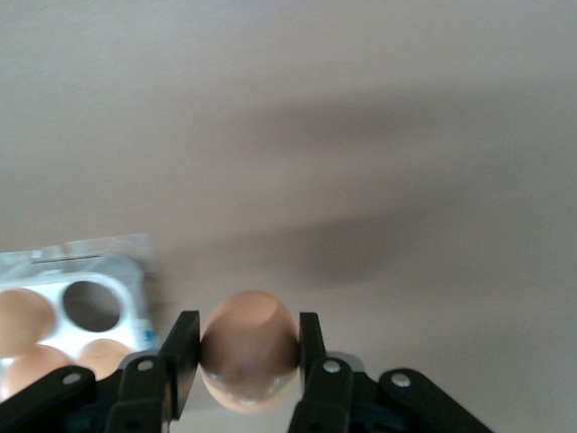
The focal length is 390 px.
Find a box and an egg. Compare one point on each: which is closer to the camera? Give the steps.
Box: pixel (139, 296), depth ~ 26.7 cm
Egg: pixel (250, 337), depth ~ 14.7 cm
Comparison: 14.7 < 26.7
Closer: egg
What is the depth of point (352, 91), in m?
0.241
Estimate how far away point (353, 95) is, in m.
0.242
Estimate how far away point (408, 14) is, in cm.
22.9
